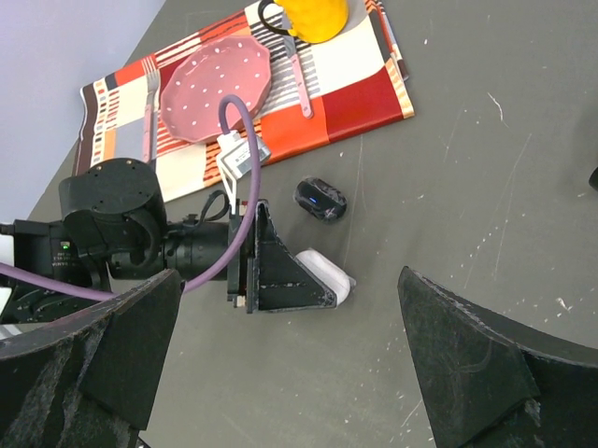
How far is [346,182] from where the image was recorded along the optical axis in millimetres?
438

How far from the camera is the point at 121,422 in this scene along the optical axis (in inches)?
3.86

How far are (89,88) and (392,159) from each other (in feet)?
2.006

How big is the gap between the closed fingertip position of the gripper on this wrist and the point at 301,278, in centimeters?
19.1

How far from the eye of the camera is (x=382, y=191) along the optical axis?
41.7 cm

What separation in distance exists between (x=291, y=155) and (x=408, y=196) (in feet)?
0.530

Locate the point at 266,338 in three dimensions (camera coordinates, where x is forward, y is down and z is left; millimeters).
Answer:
(404, 123, 35)

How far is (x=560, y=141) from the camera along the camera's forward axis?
36.7 cm

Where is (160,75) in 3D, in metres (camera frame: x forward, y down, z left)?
(0.646, -0.270, 0.246)

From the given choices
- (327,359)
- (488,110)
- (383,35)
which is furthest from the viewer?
(383,35)

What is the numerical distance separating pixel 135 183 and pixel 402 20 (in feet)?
1.409

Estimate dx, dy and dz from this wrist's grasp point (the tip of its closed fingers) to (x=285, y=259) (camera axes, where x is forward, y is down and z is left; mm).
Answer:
(184, 9, 8)

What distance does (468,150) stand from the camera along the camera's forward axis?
398 millimetres

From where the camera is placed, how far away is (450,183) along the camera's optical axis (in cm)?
39.2

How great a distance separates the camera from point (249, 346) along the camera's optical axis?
408mm

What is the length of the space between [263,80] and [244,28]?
0.136m

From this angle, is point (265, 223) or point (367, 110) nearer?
point (265, 223)

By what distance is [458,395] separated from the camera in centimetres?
9.6

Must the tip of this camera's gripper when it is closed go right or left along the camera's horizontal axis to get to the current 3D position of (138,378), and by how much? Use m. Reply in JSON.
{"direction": "left", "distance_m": 0.044}

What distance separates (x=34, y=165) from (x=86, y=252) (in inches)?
21.11

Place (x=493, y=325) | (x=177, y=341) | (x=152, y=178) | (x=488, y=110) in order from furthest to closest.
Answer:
(x=177, y=341) → (x=488, y=110) → (x=152, y=178) → (x=493, y=325)

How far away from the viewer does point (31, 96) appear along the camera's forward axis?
0.649m

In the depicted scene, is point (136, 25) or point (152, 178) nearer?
point (152, 178)

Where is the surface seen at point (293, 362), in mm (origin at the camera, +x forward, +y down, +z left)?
(383, 142, 5)

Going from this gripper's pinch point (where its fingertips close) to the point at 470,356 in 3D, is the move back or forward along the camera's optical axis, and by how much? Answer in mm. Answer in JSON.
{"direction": "back", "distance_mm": 59}

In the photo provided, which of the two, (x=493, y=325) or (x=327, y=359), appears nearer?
(x=493, y=325)

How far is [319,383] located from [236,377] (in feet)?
0.310
